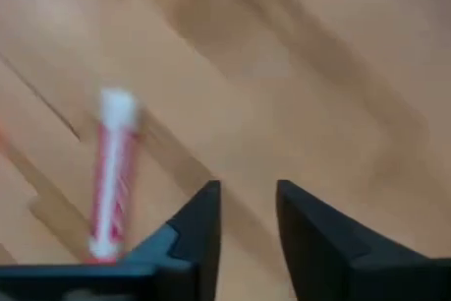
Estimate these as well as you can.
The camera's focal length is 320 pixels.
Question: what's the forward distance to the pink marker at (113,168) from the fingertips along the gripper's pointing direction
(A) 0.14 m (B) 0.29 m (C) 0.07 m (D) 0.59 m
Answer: C

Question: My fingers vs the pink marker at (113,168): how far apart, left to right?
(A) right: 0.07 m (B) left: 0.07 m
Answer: B

